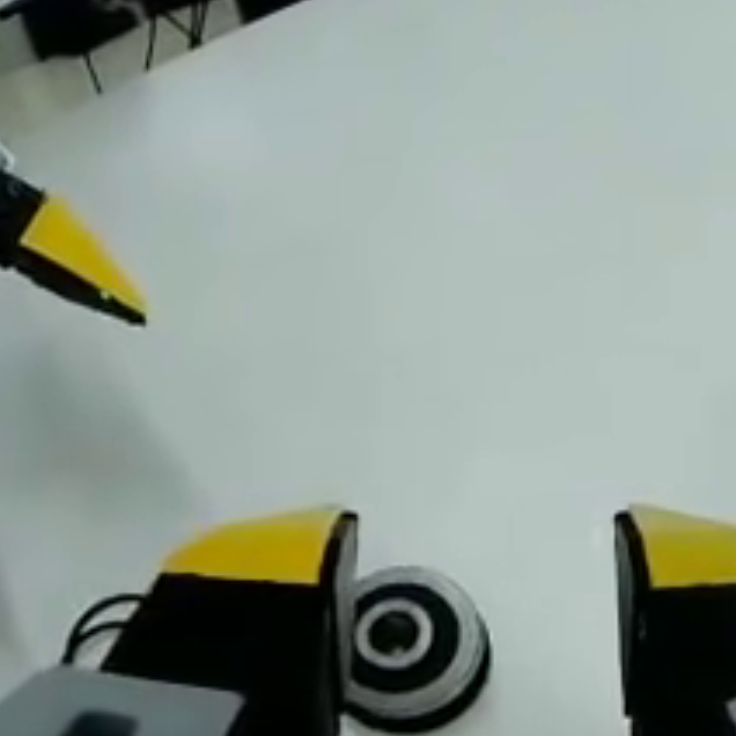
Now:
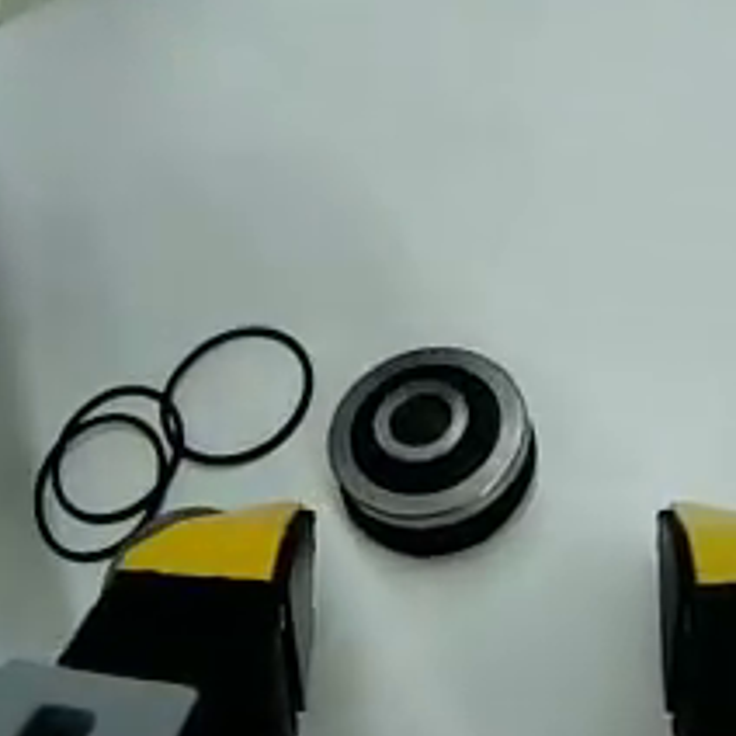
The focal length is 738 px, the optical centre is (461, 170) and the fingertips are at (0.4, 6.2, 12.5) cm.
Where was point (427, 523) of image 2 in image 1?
[405, 715]
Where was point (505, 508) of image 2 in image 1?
[470, 693]
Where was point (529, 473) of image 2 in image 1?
[487, 661]
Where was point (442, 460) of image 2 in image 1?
[414, 666]
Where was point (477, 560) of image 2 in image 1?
[449, 731]
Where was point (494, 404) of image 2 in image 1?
[453, 617]
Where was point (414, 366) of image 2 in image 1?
[385, 584]
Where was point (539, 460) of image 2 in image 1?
[494, 648]
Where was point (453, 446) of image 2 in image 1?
[422, 655]
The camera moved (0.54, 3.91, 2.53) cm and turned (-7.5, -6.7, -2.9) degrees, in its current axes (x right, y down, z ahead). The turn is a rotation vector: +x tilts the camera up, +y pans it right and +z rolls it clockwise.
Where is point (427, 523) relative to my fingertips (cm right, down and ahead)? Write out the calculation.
Match in image 1: (405, 715)
Lens distortion: too large to triangulate
Depth ≈ 12.6 cm
Right of the camera ≈ -0.6 cm
Down from the camera ≈ 6.6 cm
Offset = (right, down, depth) − fingertips = (-0.6, 6.6, 12.6) − (0.4, 6.2, 12.5) = (-1.0, 0.4, 0.1) cm
Is that point where the fingertips would close? yes
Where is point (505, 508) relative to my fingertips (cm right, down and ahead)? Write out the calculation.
Match in image 1: (470, 693)
Lens distortion: too large to triangulate
Depth ≈ 13.3 cm
Right of the camera ≈ 0.8 cm
Down from the camera ≈ 6.6 cm
Offset = (right, down, depth) − fingertips = (0.8, 6.6, 13.3) − (0.4, 6.2, 12.5) = (0.4, 0.4, 0.8) cm
Is that point where the fingertips would close? maybe
